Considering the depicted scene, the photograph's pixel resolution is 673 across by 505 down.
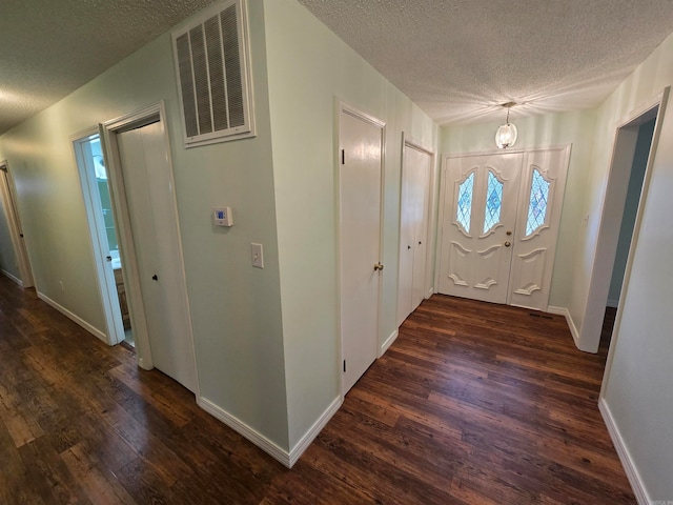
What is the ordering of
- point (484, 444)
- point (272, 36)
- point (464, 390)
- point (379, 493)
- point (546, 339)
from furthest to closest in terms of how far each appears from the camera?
point (546, 339)
point (464, 390)
point (484, 444)
point (379, 493)
point (272, 36)

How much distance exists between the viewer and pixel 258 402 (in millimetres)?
1625

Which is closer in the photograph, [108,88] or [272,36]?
[272,36]

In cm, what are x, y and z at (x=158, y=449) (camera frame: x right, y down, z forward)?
(-106, 117, 165)

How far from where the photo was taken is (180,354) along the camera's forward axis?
2.09 metres

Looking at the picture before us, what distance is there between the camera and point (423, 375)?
232 centimetres

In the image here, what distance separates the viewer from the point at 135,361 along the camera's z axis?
2496mm

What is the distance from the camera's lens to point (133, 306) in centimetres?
224

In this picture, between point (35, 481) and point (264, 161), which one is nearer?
point (264, 161)

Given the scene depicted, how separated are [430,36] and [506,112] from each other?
1.96 metres

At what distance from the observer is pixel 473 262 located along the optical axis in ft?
12.4

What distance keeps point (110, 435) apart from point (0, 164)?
4.31 m

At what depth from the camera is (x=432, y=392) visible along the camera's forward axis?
6.93ft

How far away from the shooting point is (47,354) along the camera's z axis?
262cm

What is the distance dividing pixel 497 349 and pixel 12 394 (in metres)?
4.08

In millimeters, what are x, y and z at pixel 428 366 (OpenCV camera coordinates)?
(809, 1004, 2430)

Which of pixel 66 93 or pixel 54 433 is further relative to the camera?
pixel 66 93

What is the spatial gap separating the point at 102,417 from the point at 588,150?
4.99 m

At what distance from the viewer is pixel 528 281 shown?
11.5 ft

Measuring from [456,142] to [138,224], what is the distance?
3.64 m

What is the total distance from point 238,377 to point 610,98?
3832mm

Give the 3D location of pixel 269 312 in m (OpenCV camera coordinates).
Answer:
(-0.34, 0.31, 1.41)

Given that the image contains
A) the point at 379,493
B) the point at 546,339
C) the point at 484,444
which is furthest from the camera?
the point at 546,339
